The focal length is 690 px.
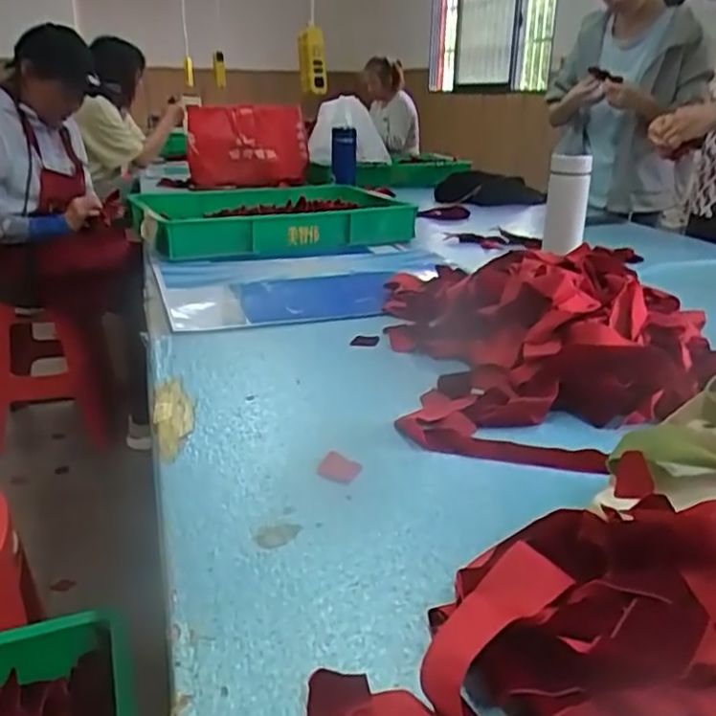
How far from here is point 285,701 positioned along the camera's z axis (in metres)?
0.36

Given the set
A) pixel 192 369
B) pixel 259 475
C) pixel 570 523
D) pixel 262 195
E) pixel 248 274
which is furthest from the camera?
pixel 262 195

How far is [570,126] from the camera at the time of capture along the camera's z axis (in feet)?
6.13

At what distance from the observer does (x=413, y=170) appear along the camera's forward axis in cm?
228.2

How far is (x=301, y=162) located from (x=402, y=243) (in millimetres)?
1029

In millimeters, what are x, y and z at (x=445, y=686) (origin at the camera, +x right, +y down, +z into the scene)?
(42, 159, 332)

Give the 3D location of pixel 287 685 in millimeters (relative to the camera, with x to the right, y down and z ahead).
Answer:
(-38, 178, 374)

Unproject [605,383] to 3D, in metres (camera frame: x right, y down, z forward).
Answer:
(0.245, 0.025, 0.682)

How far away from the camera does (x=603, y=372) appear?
686mm

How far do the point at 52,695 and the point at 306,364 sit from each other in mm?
417

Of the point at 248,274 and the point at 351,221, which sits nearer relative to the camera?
the point at 248,274

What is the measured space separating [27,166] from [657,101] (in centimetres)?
166.0

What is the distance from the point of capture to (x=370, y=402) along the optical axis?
2.364 feet

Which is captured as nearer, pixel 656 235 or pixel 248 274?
pixel 248 274

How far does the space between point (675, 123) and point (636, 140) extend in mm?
338

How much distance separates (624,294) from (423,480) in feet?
1.09

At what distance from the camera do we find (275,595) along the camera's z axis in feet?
1.46

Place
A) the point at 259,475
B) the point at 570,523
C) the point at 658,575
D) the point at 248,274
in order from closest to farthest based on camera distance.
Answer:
the point at 658,575 → the point at 570,523 → the point at 259,475 → the point at 248,274

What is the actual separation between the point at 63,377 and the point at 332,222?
130.6 cm

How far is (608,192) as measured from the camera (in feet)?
6.16

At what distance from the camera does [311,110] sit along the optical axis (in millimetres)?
2309

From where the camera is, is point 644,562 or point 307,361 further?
point 307,361

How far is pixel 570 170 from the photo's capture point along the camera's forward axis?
1056 millimetres
